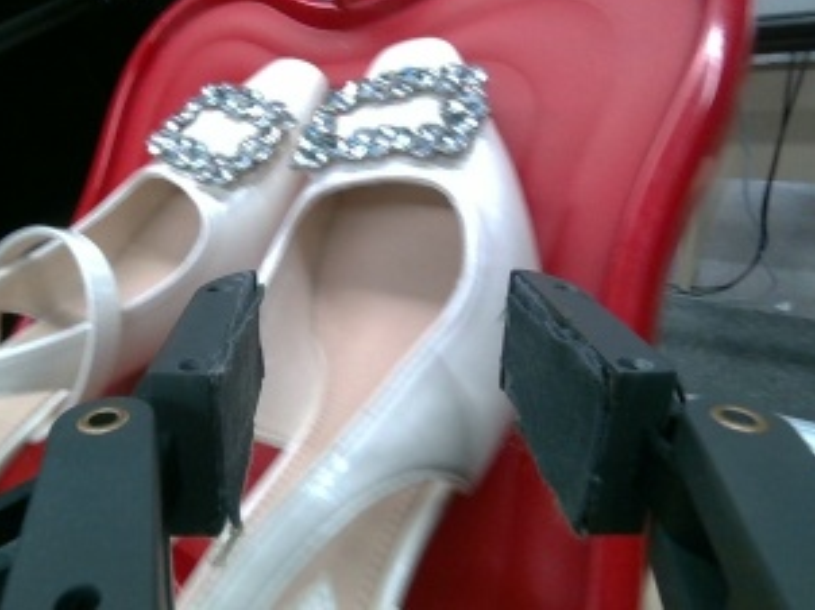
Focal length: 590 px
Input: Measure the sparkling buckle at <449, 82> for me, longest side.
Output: 58 millimetres.
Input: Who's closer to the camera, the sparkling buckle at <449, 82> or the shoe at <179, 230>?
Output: The sparkling buckle.
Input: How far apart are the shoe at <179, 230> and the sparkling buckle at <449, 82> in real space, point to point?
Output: 120 millimetres.
